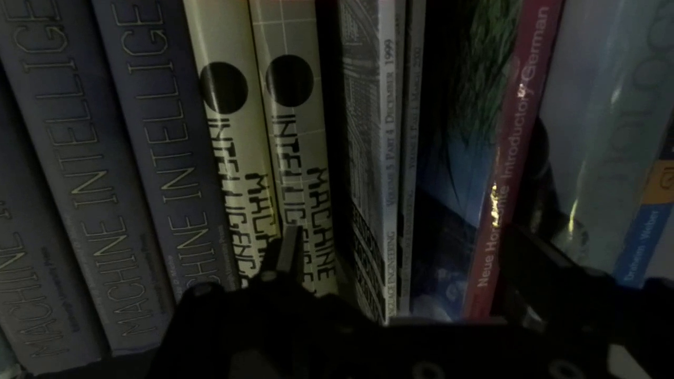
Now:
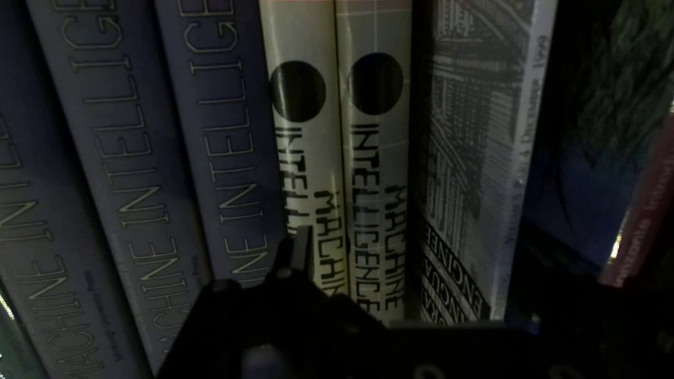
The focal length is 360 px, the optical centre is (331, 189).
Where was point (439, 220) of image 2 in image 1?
[358, 198]
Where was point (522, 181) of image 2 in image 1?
[392, 154]
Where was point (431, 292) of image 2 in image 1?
[359, 263]
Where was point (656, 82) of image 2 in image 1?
[496, 75]
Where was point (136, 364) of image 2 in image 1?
[92, 335]
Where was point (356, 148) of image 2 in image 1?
[278, 136]
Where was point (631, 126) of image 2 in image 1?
[486, 111]
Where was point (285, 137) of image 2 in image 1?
[216, 127]
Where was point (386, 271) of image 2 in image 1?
[316, 245]
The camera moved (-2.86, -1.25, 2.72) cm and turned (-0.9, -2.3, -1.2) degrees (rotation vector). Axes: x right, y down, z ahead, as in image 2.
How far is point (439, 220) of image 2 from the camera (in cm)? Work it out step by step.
Same point in image 1: (358, 198)
Lens distortion: small
Without the rotation = (358, 198) rotated by (0.9, 2.3, 1.2) degrees = (372, 193)
Shift in x = 372 − 439 = -67 px
Pixels from centre = 372 − 331 = 41 px
Depth = (focal length × move right − pixels from centre × move ahead) / shift = (360 × (-2.86) − 41 × 2.72) / (-67) = (-1029.6 − 111.52) / (-67) = -1141.12 / (-67) = 17.0 cm
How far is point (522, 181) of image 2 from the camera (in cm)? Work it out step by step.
Same point in image 1: (392, 154)
Lens distortion: small
Without the rotation = (392, 154) rotated by (0.9, 2.3, 1.2) degrees = (408, 149)
Shift in x = 408 − 522 = -114 px
Pixels from centre = 408 − 331 = 77 px
Depth = (focal length × move right − pixels from centre × move ahead) / shift = (360 × (-2.86) − 77 × 2.72) / (-114) = (-1029.6 − 209.44) / (-114) = -1239.04 / (-114) = 10.9 cm
